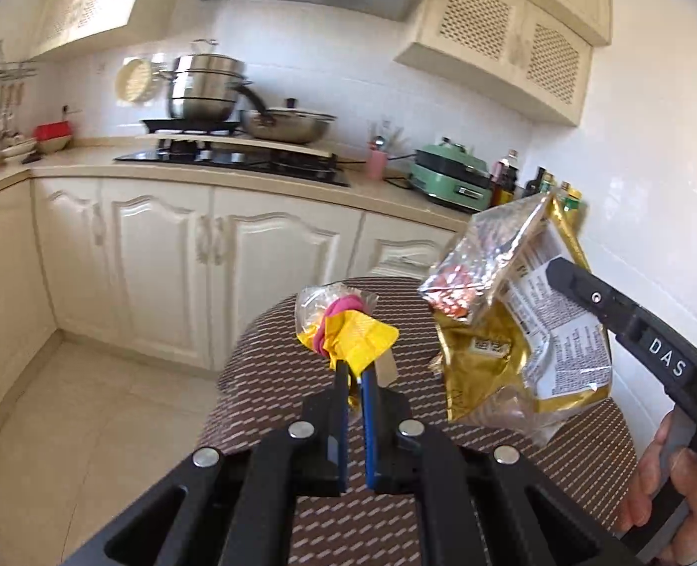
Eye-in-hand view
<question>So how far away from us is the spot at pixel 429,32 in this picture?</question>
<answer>about 75 cm</answer>
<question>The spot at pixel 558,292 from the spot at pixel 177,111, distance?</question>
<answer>about 113 cm</answer>
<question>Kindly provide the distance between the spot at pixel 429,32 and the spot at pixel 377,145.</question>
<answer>about 51 cm</answer>
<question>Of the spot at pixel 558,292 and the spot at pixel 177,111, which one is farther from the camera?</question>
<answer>the spot at pixel 177,111</answer>
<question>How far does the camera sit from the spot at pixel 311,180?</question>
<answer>about 81 cm</answer>
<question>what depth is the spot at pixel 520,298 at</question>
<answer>about 16 cm</answer>
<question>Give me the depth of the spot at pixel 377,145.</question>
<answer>about 112 cm</answer>
